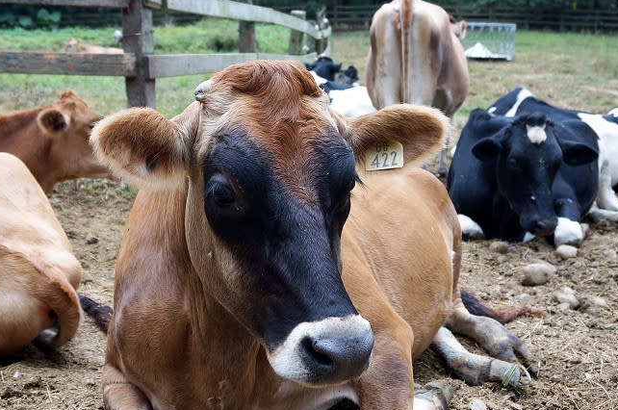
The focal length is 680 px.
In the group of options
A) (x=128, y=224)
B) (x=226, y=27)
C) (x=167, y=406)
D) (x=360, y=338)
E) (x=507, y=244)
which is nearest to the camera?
(x=360, y=338)

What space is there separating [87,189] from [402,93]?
4081 mm

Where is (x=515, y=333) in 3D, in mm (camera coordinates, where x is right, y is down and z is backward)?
(1189, 743, -4008)

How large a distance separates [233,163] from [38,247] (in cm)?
215

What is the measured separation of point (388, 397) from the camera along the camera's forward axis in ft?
8.54

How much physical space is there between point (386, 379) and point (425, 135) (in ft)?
3.16

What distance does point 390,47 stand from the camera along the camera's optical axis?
28.3 ft

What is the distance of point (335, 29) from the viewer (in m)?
41.0

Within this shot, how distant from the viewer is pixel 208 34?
27.5 metres

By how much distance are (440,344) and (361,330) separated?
1.90 meters

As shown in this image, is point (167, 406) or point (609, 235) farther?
point (609, 235)

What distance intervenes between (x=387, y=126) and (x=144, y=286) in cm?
112

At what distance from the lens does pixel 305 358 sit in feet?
6.33

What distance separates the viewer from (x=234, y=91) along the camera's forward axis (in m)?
2.33

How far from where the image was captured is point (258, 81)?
2.30 m

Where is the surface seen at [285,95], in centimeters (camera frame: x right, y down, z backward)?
(-8, -36, -225)

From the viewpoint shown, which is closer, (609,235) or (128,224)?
(128,224)

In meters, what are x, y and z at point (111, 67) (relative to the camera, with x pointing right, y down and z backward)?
(-1.81, -1.25, -6.16)

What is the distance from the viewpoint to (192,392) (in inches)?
99.2

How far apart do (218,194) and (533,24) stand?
141 ft

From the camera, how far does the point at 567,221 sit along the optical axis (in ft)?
19.9

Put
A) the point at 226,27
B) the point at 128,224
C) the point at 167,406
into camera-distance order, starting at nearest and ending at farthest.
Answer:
the point at 167,406 → the point at 128,224 → the point at 226,27

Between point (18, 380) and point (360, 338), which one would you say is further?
point (18, 380)
